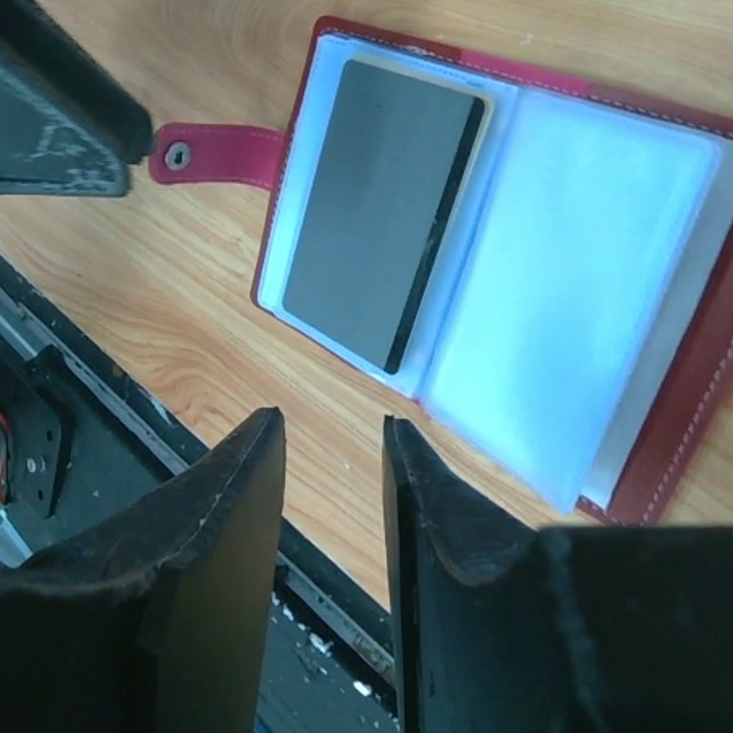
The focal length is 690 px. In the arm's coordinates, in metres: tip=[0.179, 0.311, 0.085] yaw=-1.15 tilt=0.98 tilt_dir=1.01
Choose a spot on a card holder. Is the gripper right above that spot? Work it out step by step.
Card holder: pixel (207, 153)
Going straight down, the gripper lands at: (476, 386)
Gap right in the picture ≈ -0.094 m
Gap up in the picture ≈ 0.073 m
Picture right, in the arm's axes = (cos(yaw), sin(yaw)) = (cos(-1.15), sin(-1.15)) = (0.408, -0.913)
Picture up, in the arm's axes = (-sin(yaw), cos(yaw)) = (0.913, 0.408)
Move = gap right * picture right + gap up * picture up = -0.094 * (0.408, -0.913) + 0.073 * (0.913, 0.408) = (0.028, 0.116) m
New position = tip + move = (0.179, 0.311) + (0.028, 0.116) = (0.207, 0.427) m
Distance to move = sqrt(0.028^2 + 0.116^2) = 0.119 m
Lined up (within 0.02 m)? 0.119 >= 0.02, so no
